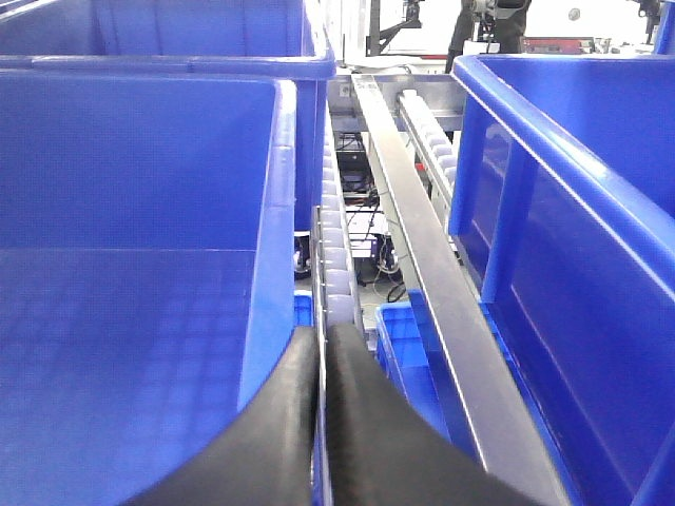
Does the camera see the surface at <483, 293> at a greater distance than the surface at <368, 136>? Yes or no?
No.
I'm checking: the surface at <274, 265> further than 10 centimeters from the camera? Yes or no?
Yes.
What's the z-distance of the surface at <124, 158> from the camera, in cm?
Its depth is about 43.0 centimeters.
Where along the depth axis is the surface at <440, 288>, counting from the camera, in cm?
Roughly 39.3 centimeters from the viewpoint.
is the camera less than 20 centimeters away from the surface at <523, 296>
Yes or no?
No.
